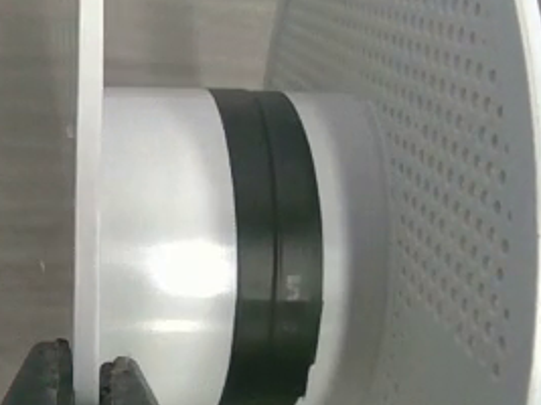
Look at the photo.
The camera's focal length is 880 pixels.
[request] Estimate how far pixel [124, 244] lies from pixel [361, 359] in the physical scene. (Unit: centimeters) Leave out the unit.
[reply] 5.4
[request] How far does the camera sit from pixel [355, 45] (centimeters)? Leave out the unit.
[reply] 19.6
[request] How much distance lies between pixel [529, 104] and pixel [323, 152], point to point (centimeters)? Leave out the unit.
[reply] 5.6
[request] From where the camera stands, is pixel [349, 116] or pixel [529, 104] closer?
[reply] pixel [529, 104]
